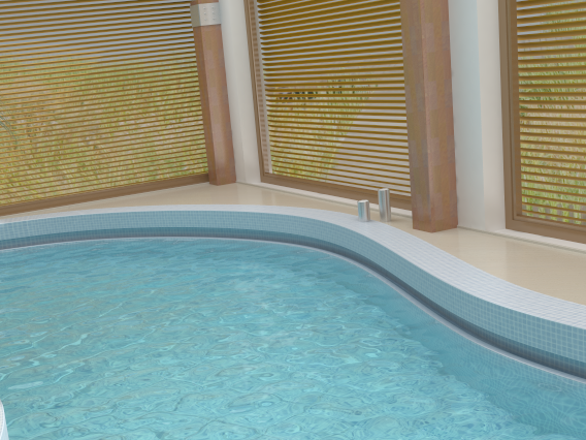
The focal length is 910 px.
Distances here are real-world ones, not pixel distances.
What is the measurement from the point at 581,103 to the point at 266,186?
17.6 feet

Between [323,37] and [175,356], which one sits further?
[323,37]

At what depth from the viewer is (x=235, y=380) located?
589 cm

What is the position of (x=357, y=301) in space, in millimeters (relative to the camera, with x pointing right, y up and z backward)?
(520, -660, -7496)

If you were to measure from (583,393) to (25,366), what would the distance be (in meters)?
3.79

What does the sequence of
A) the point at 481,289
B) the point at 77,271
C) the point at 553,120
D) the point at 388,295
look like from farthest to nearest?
the point at 77,271 → the point at 553,120 → the point at 388,295 → the point at 481,289

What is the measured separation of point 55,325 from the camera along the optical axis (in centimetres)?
750

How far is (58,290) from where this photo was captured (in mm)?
8712

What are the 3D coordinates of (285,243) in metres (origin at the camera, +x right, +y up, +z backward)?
(-0.09, -0.25, -9.92)

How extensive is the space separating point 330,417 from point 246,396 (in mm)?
657

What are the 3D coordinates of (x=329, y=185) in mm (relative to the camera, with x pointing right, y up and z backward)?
(434, 413, -11211)

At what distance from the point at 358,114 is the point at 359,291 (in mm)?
3610

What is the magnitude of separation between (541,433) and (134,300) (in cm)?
429

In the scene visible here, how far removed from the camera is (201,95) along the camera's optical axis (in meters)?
12.9

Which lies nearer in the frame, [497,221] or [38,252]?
[497,221]

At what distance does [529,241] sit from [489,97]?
1310mm

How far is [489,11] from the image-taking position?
26.6 feet

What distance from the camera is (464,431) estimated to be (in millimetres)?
4888

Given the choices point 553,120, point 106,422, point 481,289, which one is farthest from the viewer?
point 553,120

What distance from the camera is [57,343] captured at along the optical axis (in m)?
7.01

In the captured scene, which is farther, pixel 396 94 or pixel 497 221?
pixel 396 94

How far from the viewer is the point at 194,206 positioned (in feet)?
35.7

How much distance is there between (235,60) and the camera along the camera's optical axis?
41.0ft
